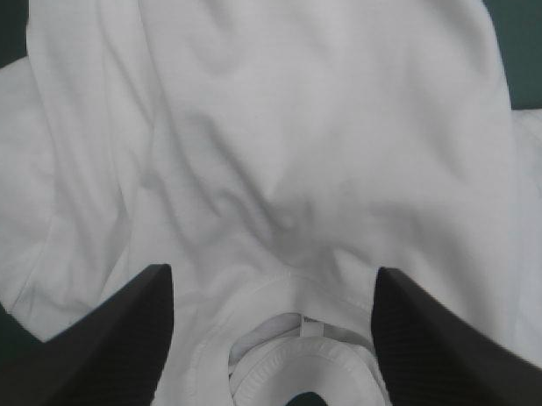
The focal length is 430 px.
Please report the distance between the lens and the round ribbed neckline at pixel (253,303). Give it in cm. approximately 23.2 cm
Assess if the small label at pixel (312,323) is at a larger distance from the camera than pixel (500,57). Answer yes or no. yes
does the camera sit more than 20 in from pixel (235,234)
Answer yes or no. no
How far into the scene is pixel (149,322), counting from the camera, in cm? approximately 10.2 cm
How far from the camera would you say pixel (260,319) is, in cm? approximately 23.4 cm
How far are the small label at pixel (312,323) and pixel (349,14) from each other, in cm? approximately 15.3 cm
